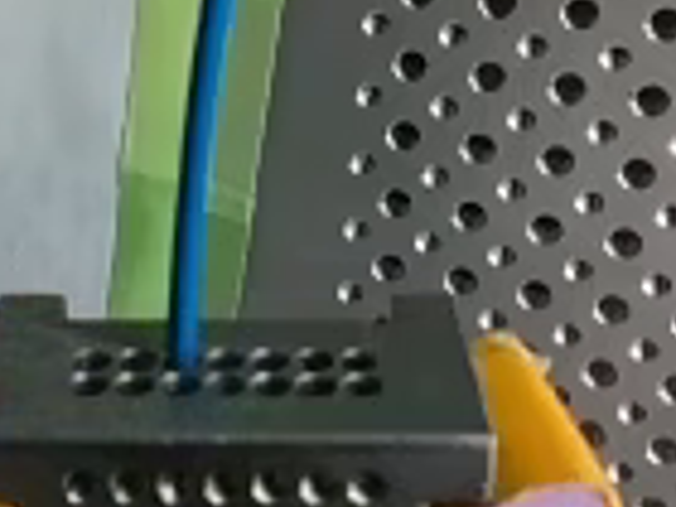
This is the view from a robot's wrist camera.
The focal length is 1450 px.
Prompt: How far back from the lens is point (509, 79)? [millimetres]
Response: 376 millimetres.

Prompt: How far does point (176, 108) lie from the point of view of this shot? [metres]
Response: 0.401 metres.

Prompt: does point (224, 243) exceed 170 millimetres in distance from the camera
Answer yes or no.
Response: Yes.

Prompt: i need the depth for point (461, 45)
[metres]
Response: 0.375 metres.

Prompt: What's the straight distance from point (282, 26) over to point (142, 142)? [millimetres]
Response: 56 millimetres.

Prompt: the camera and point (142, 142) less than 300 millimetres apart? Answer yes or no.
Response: No.

